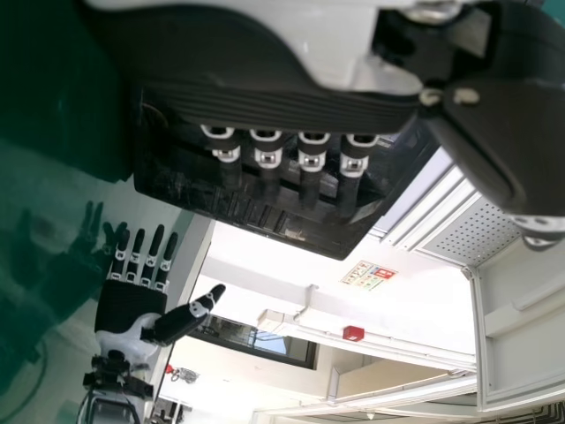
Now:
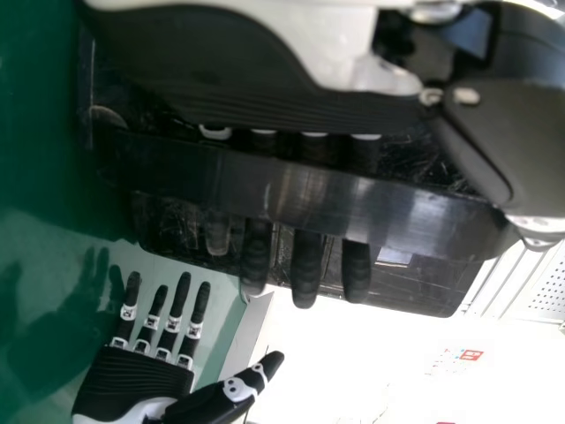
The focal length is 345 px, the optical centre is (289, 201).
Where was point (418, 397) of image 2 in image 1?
[336, 300]
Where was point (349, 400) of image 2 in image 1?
[277, 293]
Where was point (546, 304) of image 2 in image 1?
[452, 247]
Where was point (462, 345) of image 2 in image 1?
[376, 264]
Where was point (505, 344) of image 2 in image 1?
[413, 270]
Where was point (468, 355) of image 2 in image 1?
[381, 273]
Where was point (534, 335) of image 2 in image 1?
[439, 269]
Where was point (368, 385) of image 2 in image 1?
[295, 283]
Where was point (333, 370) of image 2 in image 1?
[266, 266]
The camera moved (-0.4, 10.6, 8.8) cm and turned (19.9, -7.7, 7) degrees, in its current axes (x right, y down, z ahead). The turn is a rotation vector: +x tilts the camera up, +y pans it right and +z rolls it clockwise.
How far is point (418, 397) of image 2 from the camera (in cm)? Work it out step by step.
In image 1: (336, 300)
Lens distortion: too large to triangulate
Depth ≈ 81.1 cm
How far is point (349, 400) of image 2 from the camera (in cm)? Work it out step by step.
In image 1: (277, 293)
Lens distortion: too large to triangulate
Depth ≈ 84.7 cm
